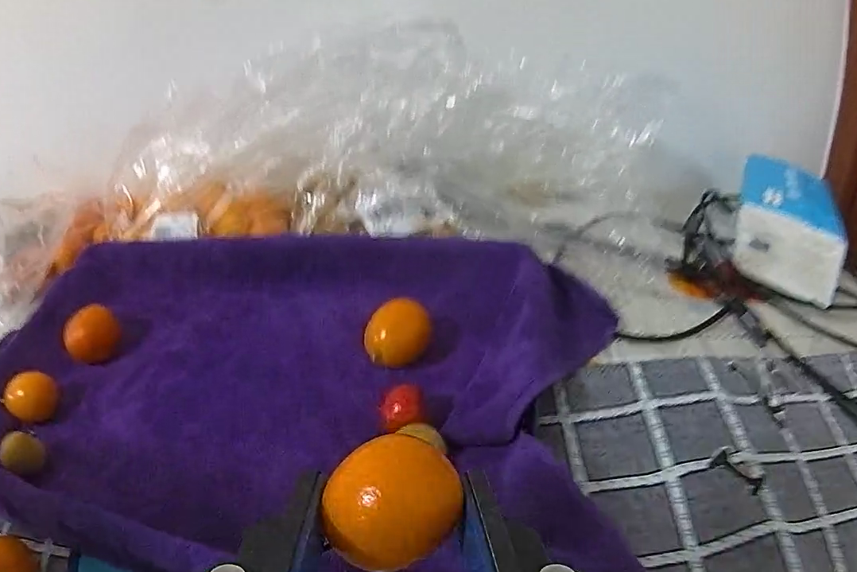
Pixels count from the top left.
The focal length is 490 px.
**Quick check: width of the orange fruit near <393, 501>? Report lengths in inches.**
Roughly 1.2in

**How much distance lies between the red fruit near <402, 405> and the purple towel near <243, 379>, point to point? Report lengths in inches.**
Roughly 3.8in

